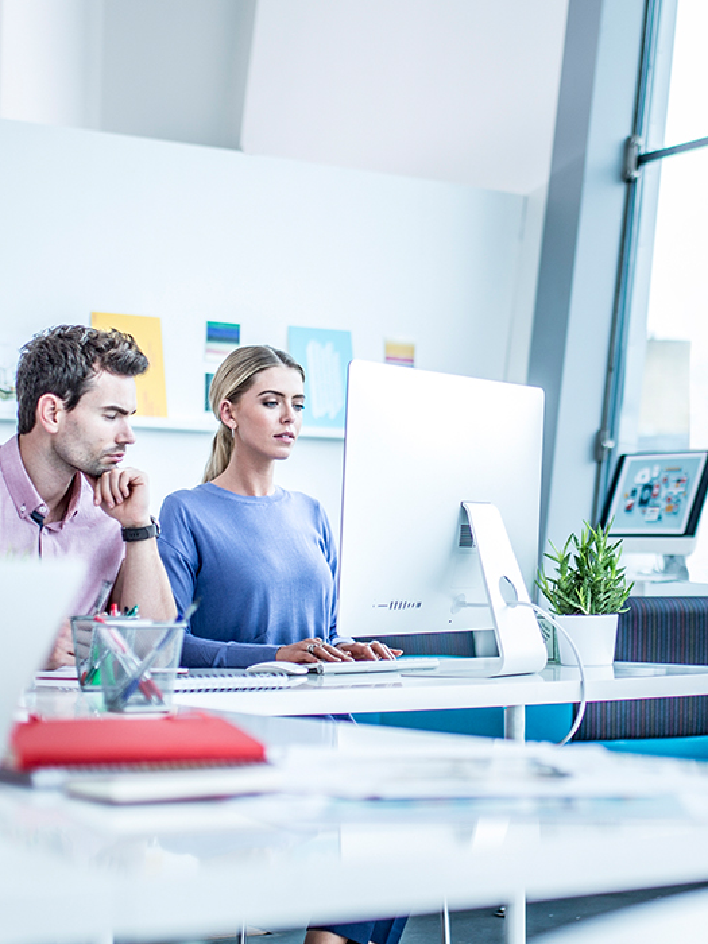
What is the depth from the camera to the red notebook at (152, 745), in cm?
96.5
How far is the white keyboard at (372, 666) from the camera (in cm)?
226.6
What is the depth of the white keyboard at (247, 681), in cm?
198.0
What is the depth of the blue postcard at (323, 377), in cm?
551.2
